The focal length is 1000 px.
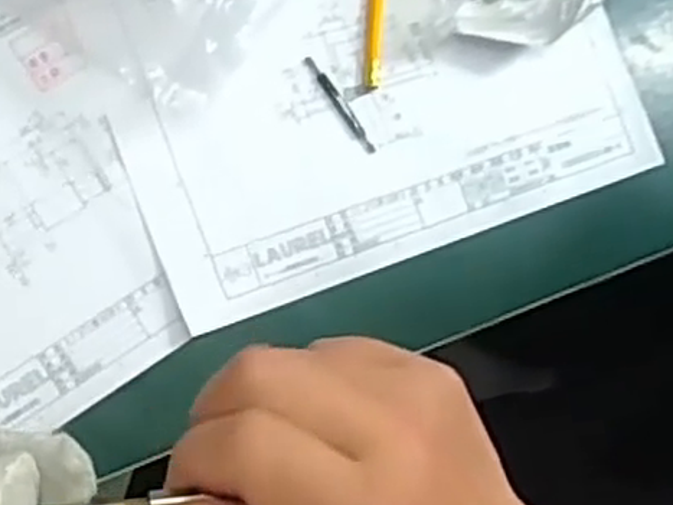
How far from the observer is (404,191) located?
0.56 meters

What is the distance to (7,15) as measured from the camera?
502mm

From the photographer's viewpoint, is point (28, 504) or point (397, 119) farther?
point (397, 119)

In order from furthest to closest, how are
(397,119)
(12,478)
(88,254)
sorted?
(397,119) → (88,254) → (12,478)

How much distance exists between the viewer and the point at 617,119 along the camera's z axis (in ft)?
1.95

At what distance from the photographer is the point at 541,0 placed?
0.57 meters

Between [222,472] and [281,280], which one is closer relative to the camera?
[222,472]

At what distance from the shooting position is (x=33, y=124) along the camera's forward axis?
1.639 feet

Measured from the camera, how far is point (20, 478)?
231 mm

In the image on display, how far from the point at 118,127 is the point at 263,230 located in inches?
3.62

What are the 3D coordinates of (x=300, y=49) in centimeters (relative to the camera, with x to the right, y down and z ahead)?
(-2.1, -10.9, 55.1)

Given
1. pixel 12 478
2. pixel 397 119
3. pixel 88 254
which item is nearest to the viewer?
pixel 12 478

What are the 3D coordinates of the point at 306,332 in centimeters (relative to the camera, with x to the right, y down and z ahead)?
(-1.9, 4.7, 59.8)

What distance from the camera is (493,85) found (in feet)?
1.90

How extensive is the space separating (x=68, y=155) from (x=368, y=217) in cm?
16.2

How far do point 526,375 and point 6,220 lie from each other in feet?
2.83

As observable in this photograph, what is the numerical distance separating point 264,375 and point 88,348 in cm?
26.5

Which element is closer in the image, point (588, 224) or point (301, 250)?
point (301, 250)

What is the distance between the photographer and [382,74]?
0.56 meters

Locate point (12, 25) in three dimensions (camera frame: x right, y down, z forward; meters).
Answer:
(-0.166, -0.117, 0.502)

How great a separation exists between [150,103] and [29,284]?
0.11 meters

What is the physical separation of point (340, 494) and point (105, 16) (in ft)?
1.16

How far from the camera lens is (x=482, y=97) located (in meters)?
0.58
